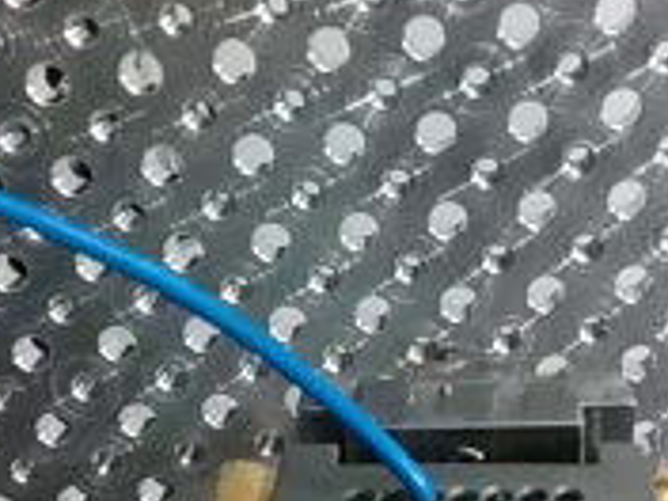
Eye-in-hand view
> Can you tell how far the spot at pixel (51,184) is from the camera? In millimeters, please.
Roughly 254 millimetres.
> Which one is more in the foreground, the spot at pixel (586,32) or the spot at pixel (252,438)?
The spot at pixel (586,32).
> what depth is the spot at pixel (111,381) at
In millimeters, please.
Roughly 267 millimetres.
